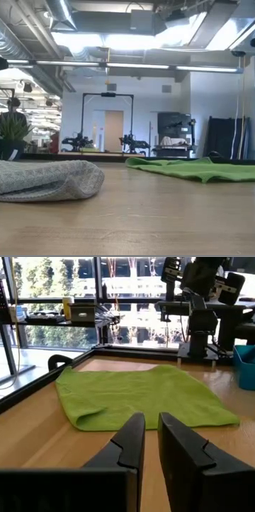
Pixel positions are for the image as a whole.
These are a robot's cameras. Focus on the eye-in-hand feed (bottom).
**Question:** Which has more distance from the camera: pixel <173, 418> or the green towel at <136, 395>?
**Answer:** The green towel at <136, 395>.

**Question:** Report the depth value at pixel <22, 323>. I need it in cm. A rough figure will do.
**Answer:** 227 centimetres.

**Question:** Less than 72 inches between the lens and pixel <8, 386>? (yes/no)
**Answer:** No.

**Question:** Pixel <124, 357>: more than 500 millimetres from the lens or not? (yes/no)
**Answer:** Yes.

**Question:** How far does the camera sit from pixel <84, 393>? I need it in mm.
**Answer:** 533 millimetres.

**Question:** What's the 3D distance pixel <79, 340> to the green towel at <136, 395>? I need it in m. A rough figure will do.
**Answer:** 3.12 metres.

